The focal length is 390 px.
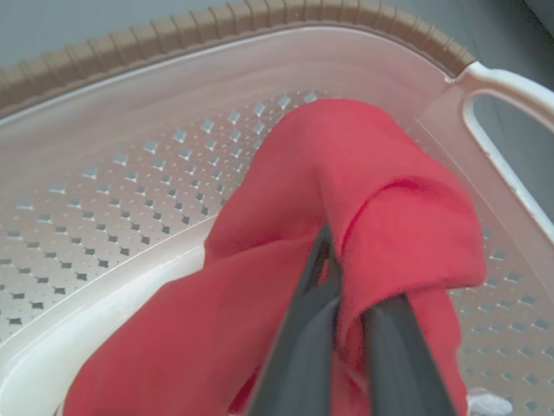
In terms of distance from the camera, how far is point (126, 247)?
0.234 meters

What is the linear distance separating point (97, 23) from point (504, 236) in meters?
0.322

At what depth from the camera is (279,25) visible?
144 mm

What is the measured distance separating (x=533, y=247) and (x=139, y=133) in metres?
0.166

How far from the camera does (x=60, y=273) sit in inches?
8.63

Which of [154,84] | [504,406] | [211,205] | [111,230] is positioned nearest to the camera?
[154,84]

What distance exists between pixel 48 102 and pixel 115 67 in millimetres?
23

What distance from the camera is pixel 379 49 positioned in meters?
0.146

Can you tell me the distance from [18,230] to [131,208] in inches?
1.85

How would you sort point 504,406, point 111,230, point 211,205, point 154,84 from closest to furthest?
point 154,84 → point 504,406 → point 111,230 → point 211,205

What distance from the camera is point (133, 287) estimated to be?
9.79 inches

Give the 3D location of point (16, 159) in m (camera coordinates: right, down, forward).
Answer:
(-0.085, -0.016, 0.144)

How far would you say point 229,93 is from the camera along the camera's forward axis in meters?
0.168

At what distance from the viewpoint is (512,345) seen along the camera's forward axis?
0.544 feet

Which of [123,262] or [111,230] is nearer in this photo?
[111,230]

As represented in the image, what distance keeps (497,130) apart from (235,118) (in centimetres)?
25.1

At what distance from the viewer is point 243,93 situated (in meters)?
0.170

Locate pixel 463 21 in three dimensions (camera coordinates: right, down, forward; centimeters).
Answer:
(18.1, -18.5, 34.6)

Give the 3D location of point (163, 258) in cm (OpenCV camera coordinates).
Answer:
(-6.8, 3.1, 25.2)

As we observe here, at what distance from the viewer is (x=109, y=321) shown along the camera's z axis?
0.798 feet

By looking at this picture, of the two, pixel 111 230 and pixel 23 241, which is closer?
pixel 23 241

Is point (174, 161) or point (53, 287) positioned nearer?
point (174, 161)

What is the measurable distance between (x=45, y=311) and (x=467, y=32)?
39.9 cm
